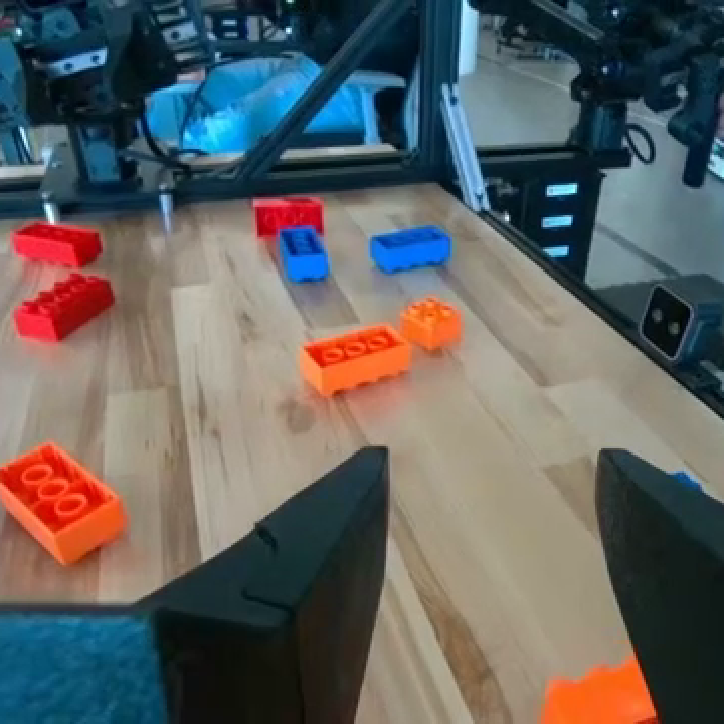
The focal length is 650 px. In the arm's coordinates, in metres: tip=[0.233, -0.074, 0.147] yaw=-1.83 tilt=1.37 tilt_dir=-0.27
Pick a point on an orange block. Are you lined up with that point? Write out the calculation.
Orange block: pixel (63, 503)
Where the gripper would land, going straight down: below the image
Offset right in the image ~ -0.183 m
Offset up in the image ~ 0.140 m
Image right, in the arm's axes = (cos(yaw), sin(yaw)) = (cos(-1.83), sin(-1.83)) = (-0.256, -0.967)
Image up, in the arm's axes = (-sin(yaw), cos(yaw)) = (0.967, -0.256)
Move = offset right * image right + offset up * image up = -0.183 * (-0.256, -0.967) + 0.140 * (0.967, -0.256) = (0.182, 0.141) m
Goal = tip + move = (0.233, -0.074) + (0.182, 0.141) = (0.415, 0.067) m
Distance to move = sqrt(0.182**2 + 0.141**2) = 0.230 m
Lined up (within 0.02 m)? 0.230 >= 0.02, so no
